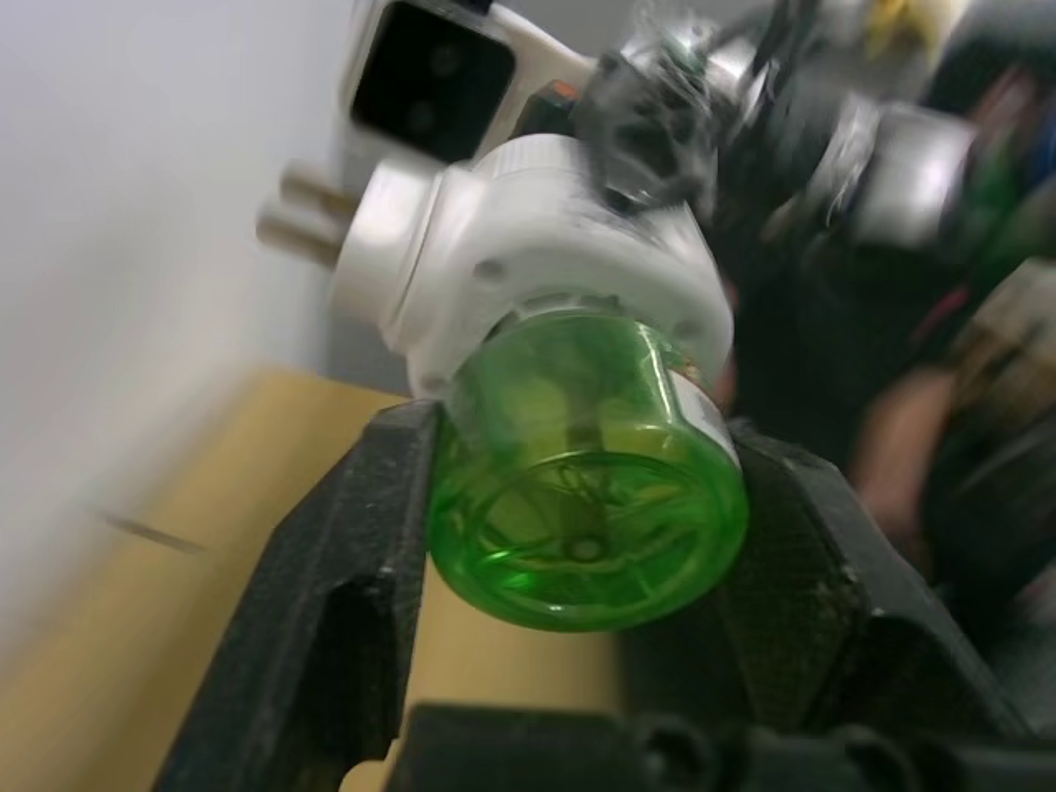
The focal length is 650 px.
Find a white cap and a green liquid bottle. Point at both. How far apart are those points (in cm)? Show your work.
White cap: at (383, 243), depth ≈ 11.0 cm
Green liquid bottle: at (588, 510), depth ≈ 8.5 cm
Difference across the image ≈ 5.2 cm
Depth difference = 11.0 - 8.5 = 2.5 cm
Total distance = √(difference across the image² + depth difference²) = √(5.2² + 2.5²) = 5.8 cm
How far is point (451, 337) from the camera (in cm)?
11.1
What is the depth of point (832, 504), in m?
0.076
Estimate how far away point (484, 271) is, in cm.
10.5
